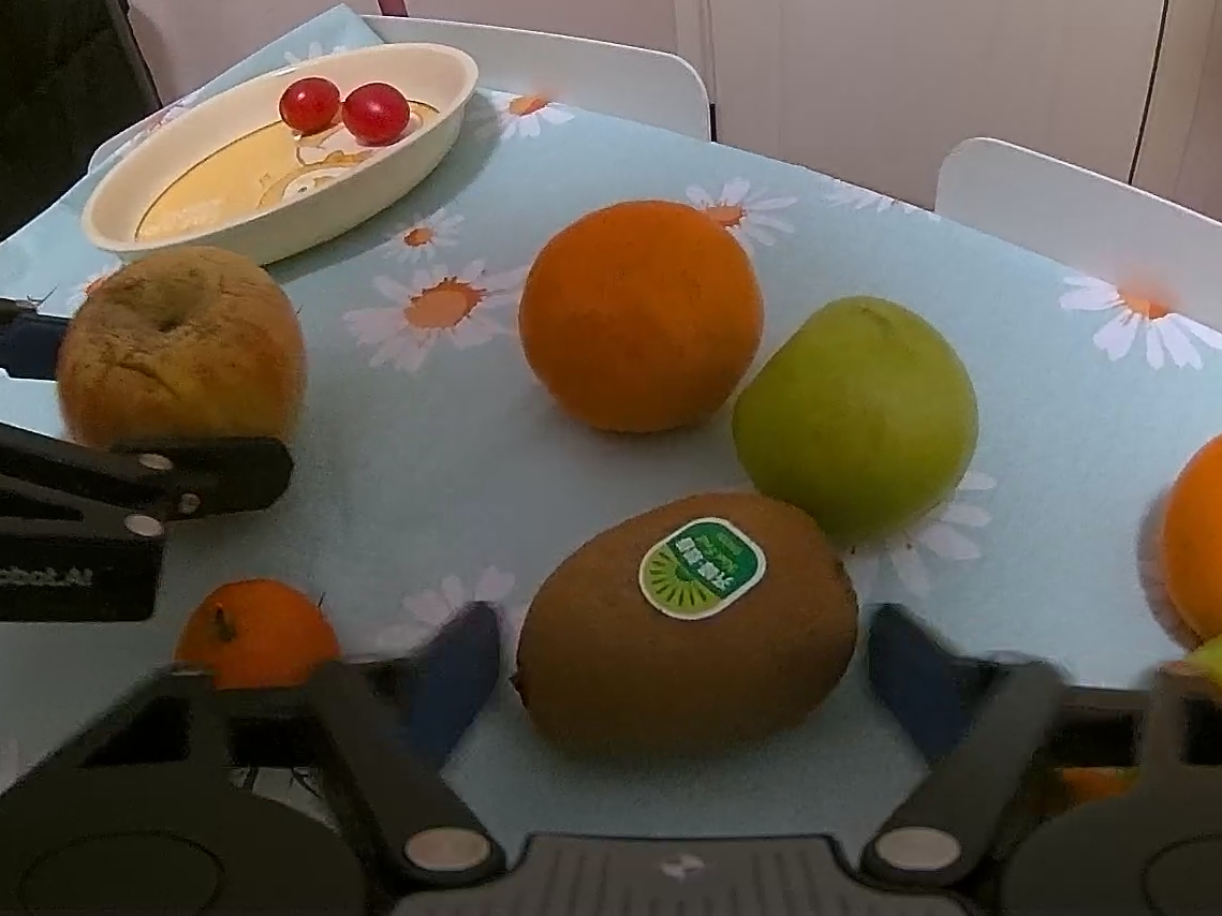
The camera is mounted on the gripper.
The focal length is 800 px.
1. How wide is the kiwi near (701,628) where the fingers would close on it?
1) 0.8 inches
2) 1.8 inches
2
2. The orange near (642,303) or the green apple near (856,424), which one's closer?
1) the orange
2) the green apple
2
3. Longest visible extent of the kiwi near (701,628)?
1) 0.7 inches
2) 2.5 inches
3) 1.1 inches
4) 1.6 inches
2
4. Not the length, the width: how wide is the orange near (642,303)?
1) 4.3 inches
2) 2.4 inches
2
